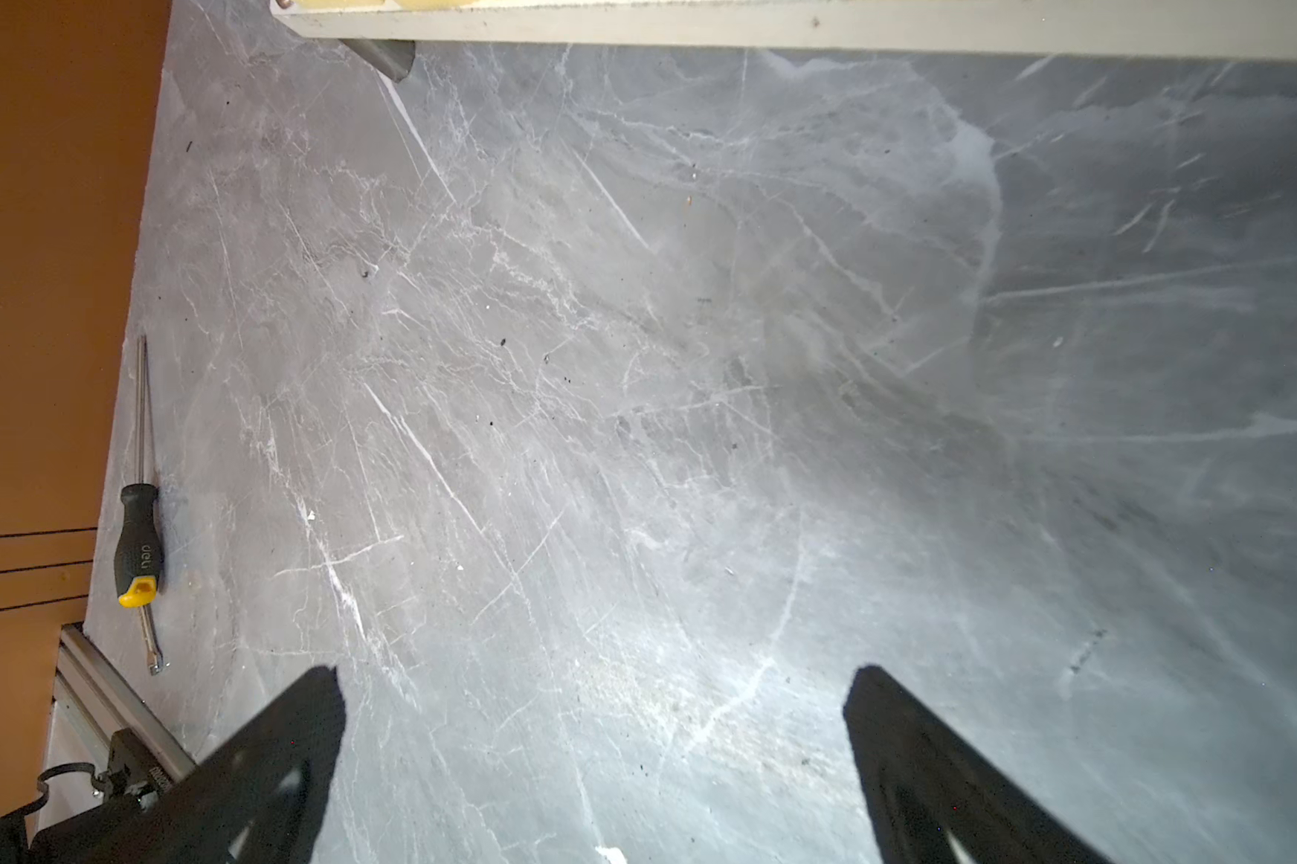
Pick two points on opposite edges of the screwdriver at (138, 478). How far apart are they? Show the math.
Actual size ~ 25.7 cm
Edge pixels: (138, 338), (138, 614)
Apparent size = 614 - 338 = 276 px
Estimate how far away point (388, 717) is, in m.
0.268
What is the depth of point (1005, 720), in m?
0.137
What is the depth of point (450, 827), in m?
0.239
